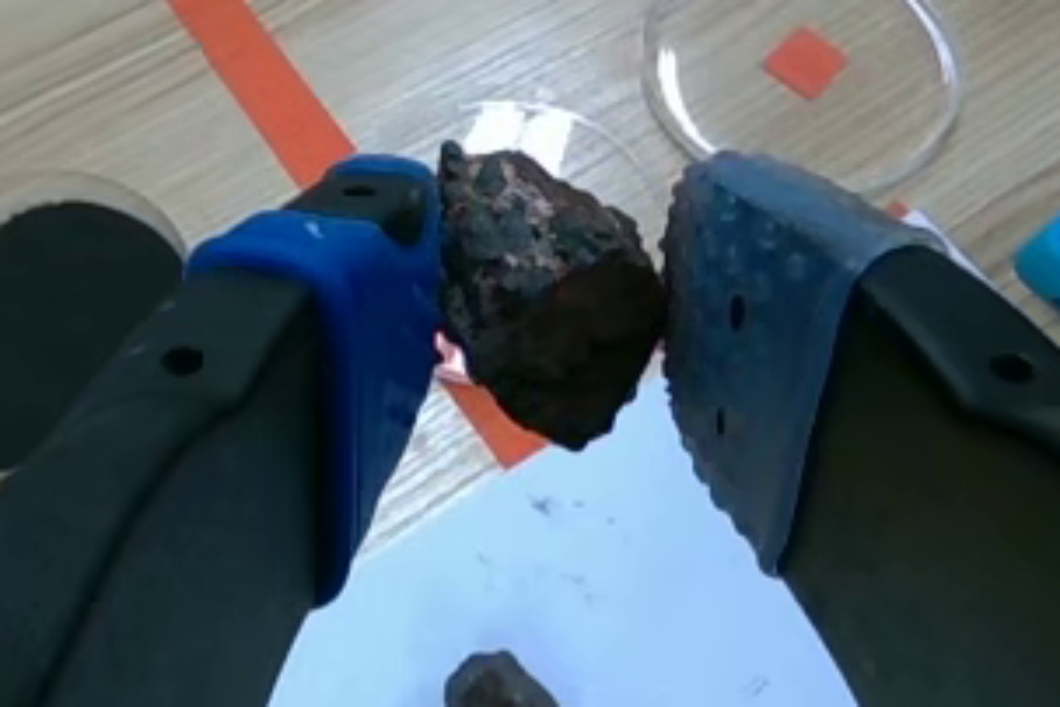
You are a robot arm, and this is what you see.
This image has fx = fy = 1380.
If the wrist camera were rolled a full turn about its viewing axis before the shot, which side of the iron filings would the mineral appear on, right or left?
right

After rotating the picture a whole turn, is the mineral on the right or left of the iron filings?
right

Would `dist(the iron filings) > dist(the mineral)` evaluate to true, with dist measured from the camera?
yes

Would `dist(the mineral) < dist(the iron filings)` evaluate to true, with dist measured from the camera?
yes

